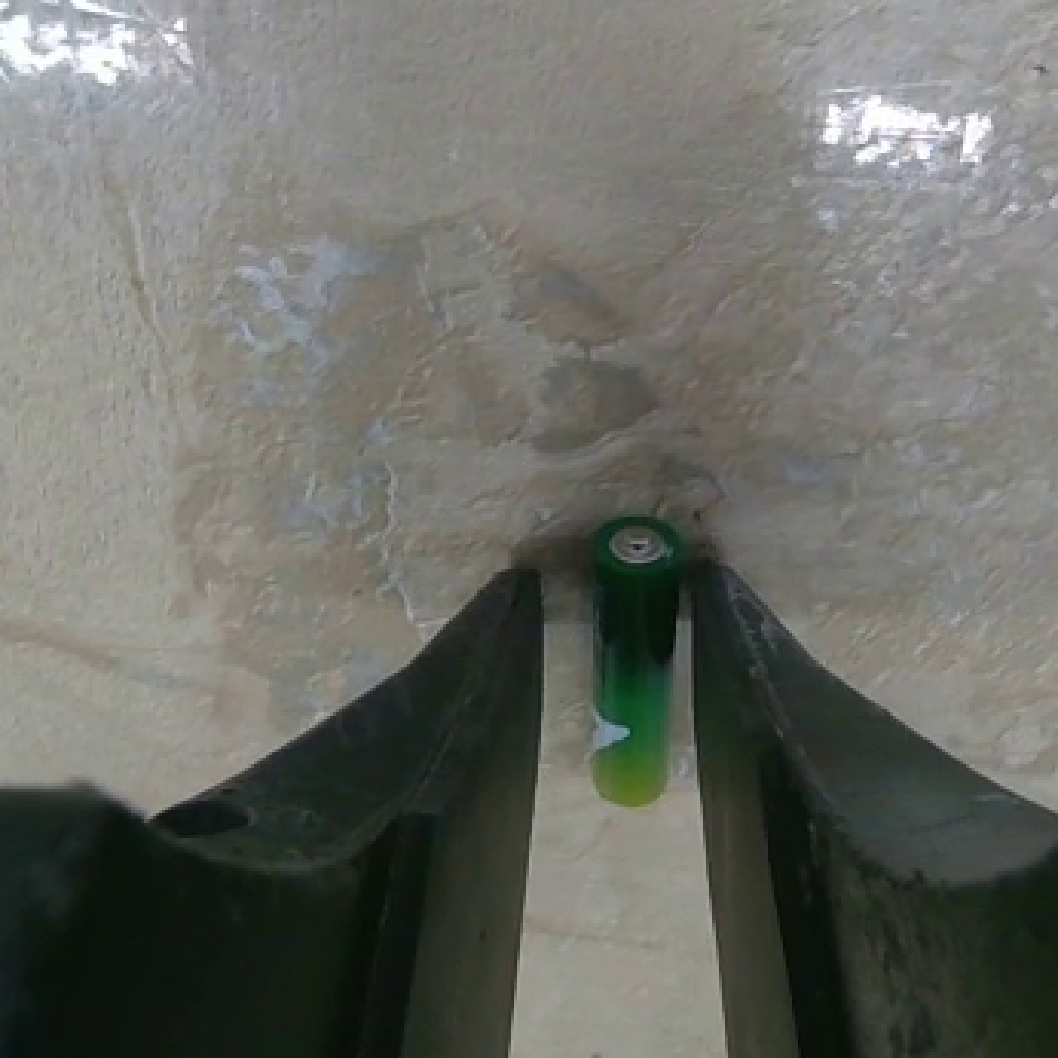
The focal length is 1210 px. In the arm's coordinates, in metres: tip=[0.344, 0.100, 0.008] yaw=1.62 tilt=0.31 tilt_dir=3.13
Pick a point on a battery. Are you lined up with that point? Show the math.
Battery: pixel (640, 551)
Where the gripper would land: (609, 585)
Error right in the image ≈ 0.004 m
Error up in the image ≈ 0.009 m
Image right, in the arm's axes = (cos(yaw), sin(yaw)) = (cos(1.62), sin(1.62)) = (-0.049, 0.999)
Image up, in the arm's axes = (-sin(yaw), cos(yaw)) = (-0.999, -0.049)
Move = error right · image right + error up · image up = 0.004 · (-0.049, 0.999) + 0.009 · (-0.999, -0.049) = (-0.009, 0.004) m
Target = tip + move = (0.344, 0.100) + (-0.009, 0.004) = (0.335, 0.104) m
Distance to move = √((-0.009)² + 0.004²) = 0.010 m
Lined up (within 0.02 m)? 0.010 < 0.02, so yes
